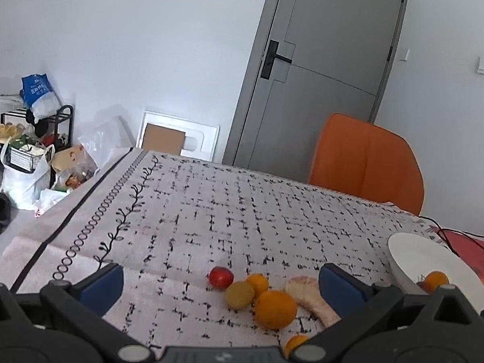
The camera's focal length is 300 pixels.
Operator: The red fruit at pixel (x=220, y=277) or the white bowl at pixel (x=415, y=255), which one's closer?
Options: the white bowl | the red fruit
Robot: the red fruit
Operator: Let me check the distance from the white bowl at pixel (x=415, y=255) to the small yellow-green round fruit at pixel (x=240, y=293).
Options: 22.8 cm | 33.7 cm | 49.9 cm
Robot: 33.7 cm
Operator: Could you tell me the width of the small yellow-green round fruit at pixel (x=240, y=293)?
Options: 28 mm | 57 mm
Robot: 28 mm
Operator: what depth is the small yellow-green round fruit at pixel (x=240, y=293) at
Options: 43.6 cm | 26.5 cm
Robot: 26.5 cm
